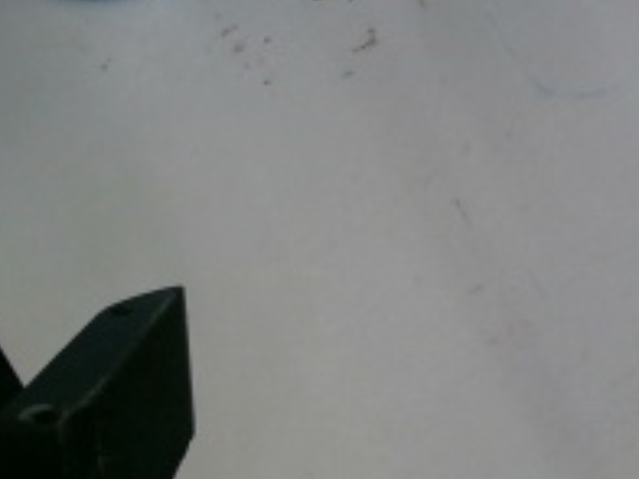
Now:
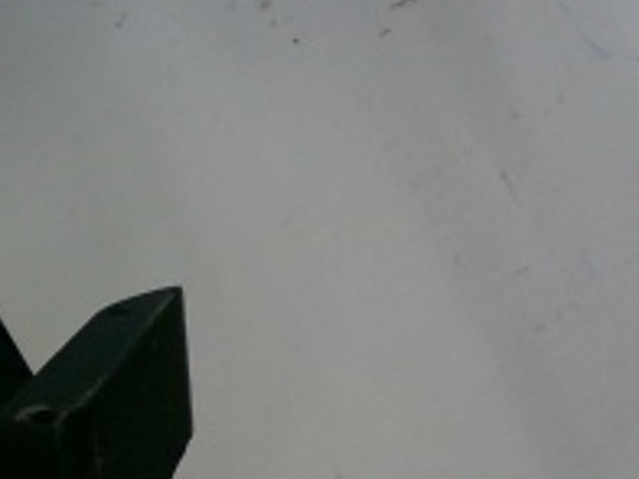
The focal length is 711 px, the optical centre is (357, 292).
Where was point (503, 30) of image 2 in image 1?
[456, 71]
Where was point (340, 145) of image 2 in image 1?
[309, 176]
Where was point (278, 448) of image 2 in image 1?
[256, 455]
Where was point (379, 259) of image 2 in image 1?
[346, 280]
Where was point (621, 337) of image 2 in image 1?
[567, 349]
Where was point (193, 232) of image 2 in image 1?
[175, 258]
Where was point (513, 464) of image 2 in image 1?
[471, 467]
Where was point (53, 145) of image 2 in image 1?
[45, 179]
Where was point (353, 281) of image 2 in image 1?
[323, 301]
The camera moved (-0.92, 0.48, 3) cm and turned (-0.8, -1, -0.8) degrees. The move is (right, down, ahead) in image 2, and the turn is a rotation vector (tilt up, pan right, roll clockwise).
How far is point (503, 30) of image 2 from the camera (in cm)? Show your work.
In image 1: (456, 71)
Lens distortion: small
With the camera's turn undone = (456, 71) rotated by (0.8, 1, 0.8) degrees = (472, 61)
Shift in x = 472 - 503 = -31 px
Pixels from centre = 472 - 357 = 115 px
Depth = (focal length × move right - pixels from centre × move ahead) / shift = (711 × (-0.92) - 115 × 3) / (-31) = (-654.12 - 345) / (-31) = -999.12 / (-31) = 32.2 cm
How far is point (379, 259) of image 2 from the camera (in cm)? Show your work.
In image 1: (346, 280)
Lens distortion: small
With the camera's turn undone = (346, 280) rotated by (0.8, 1, 0.8) degrees = (359, 270)
Shift in x = 359 - 379 = -20 px
Pixels from centre = 359 - 357 = 2 px
Depth = (focal length × move right - pixels from centre × move ahead) / shift = (711 × (-0.92) - 2 × 3) / (-20) = (-654.12 - 6) / (-20) = -660.12 / (-20) = 33.0 cm
